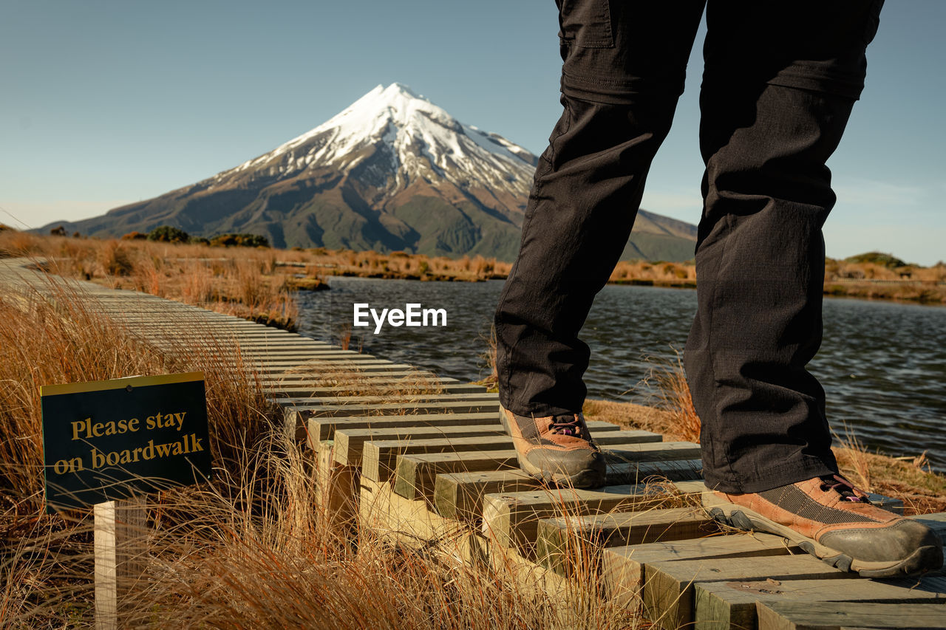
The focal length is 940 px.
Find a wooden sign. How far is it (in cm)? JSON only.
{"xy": [123, 438], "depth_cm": 182.1}
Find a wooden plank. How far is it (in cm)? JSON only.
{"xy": [496, 442], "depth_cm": 192.7}
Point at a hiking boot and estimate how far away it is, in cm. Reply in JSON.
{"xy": [556, 448], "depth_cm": 183.5}
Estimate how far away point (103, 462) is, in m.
1.812
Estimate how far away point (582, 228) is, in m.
1.822
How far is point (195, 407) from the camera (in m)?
1.845
